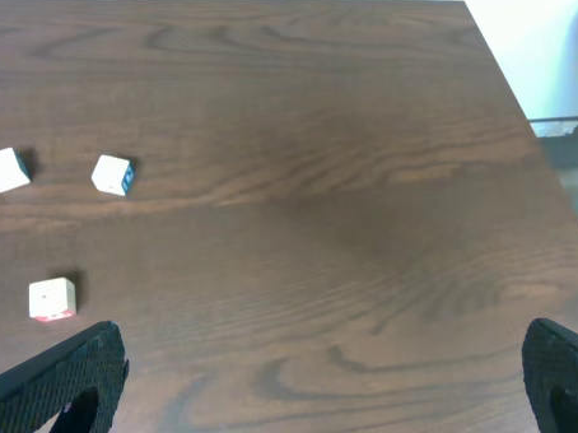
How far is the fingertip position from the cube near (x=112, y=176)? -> 0.41 metres
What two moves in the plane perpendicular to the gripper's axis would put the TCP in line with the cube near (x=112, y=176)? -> left: 0.22 metres and down: 0.09 metres
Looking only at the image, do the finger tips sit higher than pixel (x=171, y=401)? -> yes
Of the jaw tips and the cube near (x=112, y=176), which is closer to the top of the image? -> the cube near (x=112, y=176)
